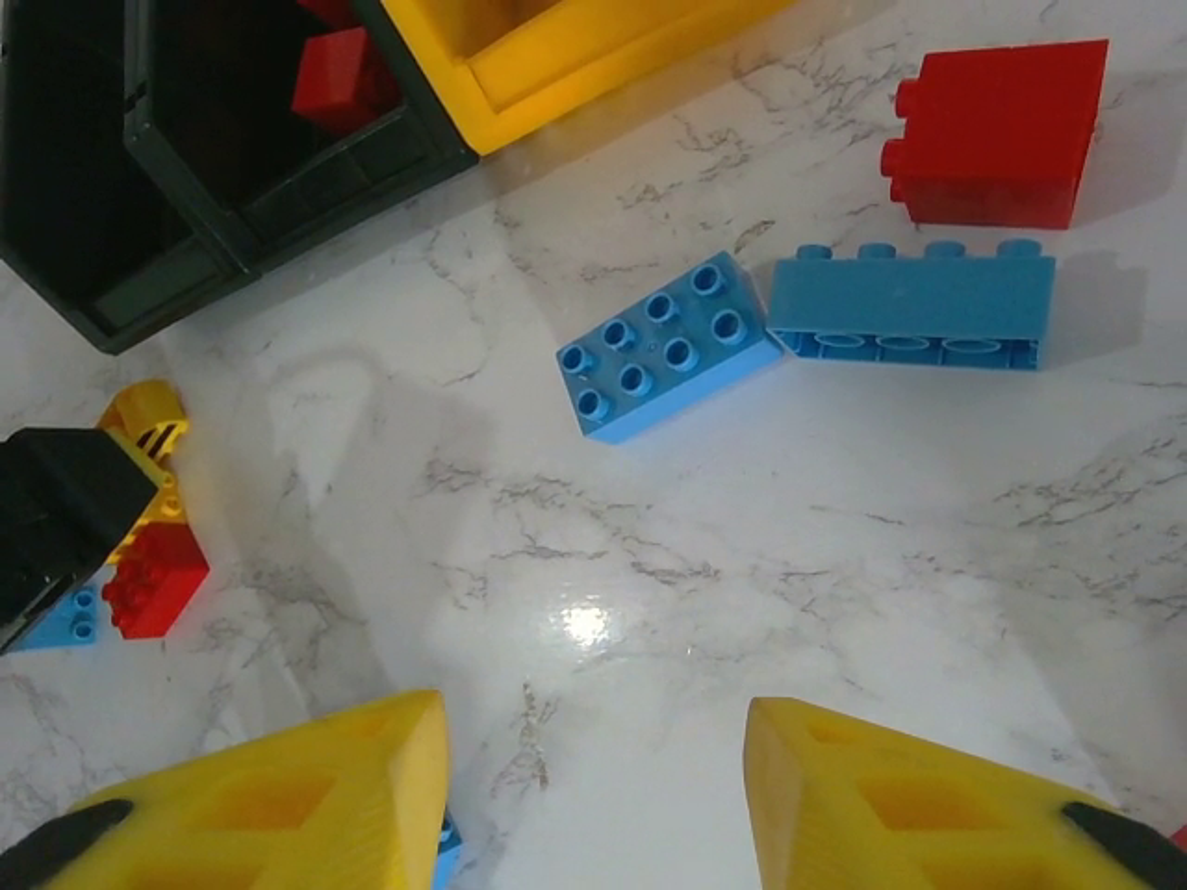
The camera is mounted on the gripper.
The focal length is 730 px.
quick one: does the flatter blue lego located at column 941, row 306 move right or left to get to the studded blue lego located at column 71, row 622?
left
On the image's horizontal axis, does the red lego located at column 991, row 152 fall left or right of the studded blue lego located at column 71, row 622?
right
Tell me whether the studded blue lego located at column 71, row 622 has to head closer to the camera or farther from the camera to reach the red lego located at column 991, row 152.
closer
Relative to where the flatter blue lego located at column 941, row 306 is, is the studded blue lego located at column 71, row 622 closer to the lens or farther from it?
farther
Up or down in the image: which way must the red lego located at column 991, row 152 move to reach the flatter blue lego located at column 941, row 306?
down
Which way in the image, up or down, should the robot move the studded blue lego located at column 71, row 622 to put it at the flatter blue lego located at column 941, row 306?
up
